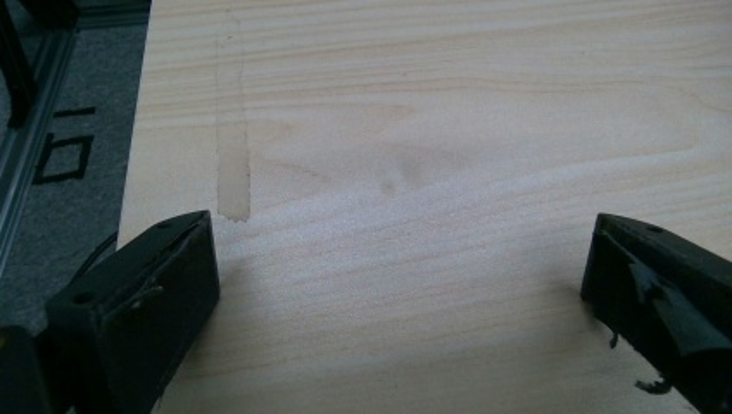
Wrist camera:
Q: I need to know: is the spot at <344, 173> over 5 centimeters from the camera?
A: Yes
